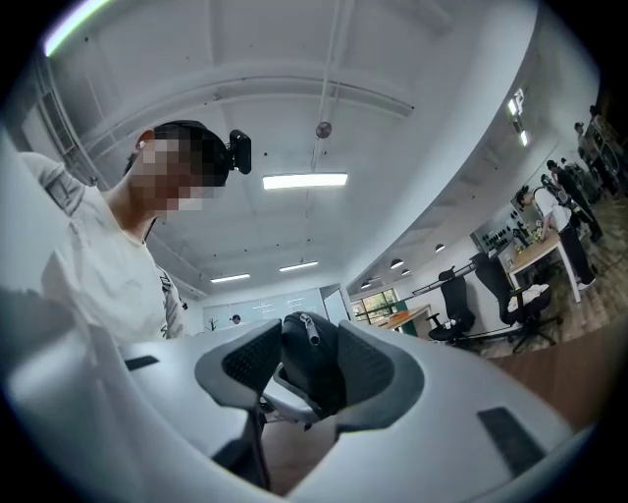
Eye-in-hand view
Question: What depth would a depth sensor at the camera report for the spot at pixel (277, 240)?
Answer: 4.47 m.

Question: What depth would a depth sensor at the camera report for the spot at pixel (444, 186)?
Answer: 1.60 m.

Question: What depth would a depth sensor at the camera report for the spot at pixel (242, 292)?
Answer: 5.03 m.

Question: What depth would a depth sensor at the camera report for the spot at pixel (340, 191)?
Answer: 3.35 m.

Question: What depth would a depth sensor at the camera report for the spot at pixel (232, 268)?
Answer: 5.35 m.

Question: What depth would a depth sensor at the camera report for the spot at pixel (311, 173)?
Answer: 1.86 m.

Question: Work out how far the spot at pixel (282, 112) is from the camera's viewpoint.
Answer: 1.66 m.

